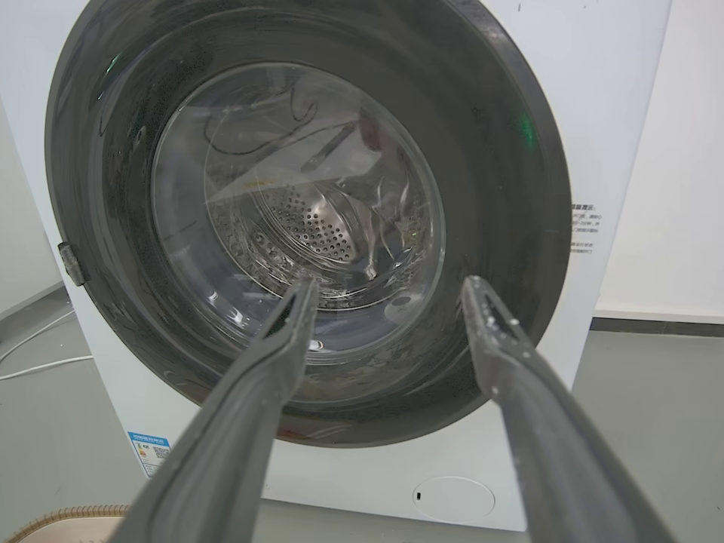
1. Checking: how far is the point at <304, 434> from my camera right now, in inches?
Roughly 16.8 inches from the viewpoint.
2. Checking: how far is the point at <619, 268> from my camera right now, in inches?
Roughly 33.1 inches from the viewpoint.
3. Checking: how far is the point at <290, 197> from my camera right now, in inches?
Roughly 16.3 inches from the viewpoint.
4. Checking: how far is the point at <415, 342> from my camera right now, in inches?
Roughly 15.0 inches from the viewpoint.
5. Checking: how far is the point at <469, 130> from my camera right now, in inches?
Roughly 10.7 inches from the viewpoint.
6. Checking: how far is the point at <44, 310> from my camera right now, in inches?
Roughly 48.3 inches from the viewpoint.
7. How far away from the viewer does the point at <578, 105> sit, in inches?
About 11.0 inches from the camera.
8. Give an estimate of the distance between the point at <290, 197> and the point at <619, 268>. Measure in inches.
Looks like 31.9 inches.
